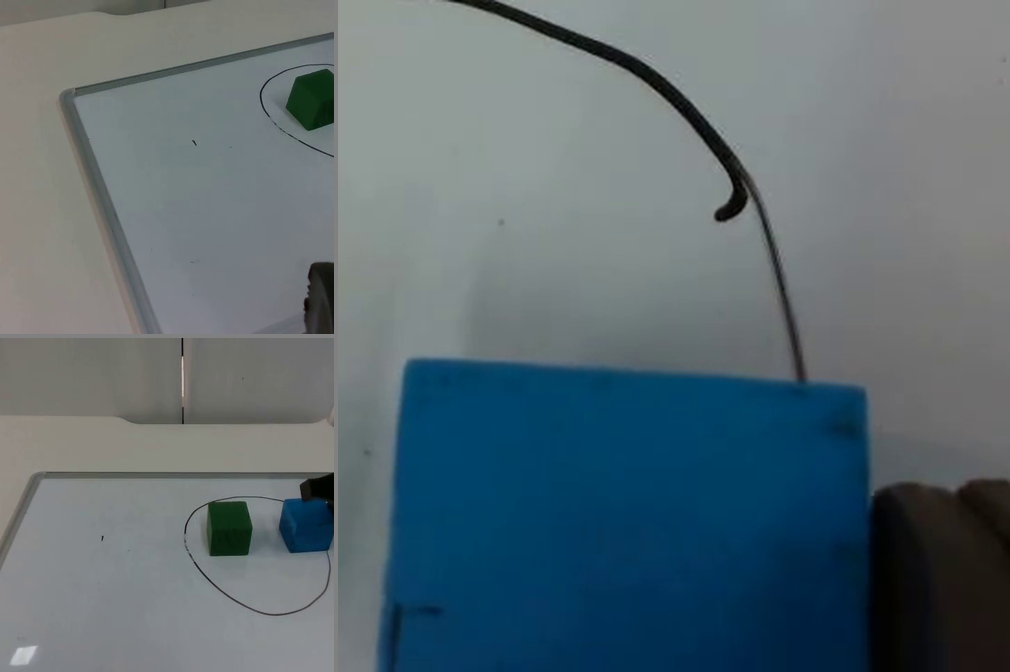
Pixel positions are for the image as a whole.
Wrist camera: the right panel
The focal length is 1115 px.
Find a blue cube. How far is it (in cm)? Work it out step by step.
Position in the image: (623, 516)
Opposite edges: (393, 515), (867, 521)
Span in the image = sqrt((867 - 393)^2 + (521 - 515)^2) = 474 px
Actual span: about 4.5 cm
Depth = focal length * actual span / span in the image = 1115 * 4.5 / 474 = 10.6 cm
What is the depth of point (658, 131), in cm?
18.1
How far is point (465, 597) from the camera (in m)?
0.11
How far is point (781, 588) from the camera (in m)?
0.11
